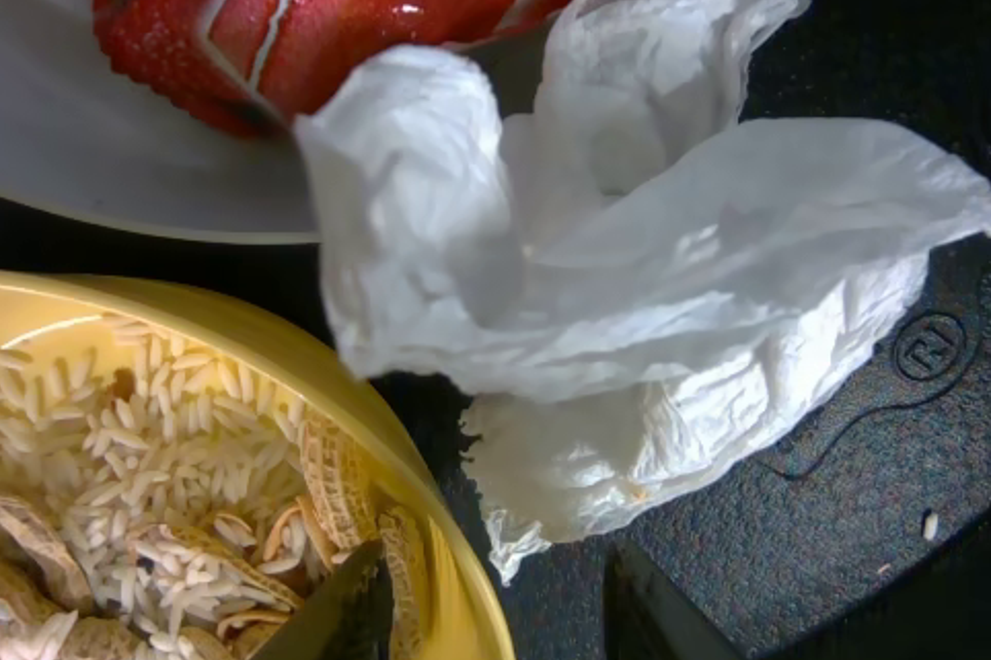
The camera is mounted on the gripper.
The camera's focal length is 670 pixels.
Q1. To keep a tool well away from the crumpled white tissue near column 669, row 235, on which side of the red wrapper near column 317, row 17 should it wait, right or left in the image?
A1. left

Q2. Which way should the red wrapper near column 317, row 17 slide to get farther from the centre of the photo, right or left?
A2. left

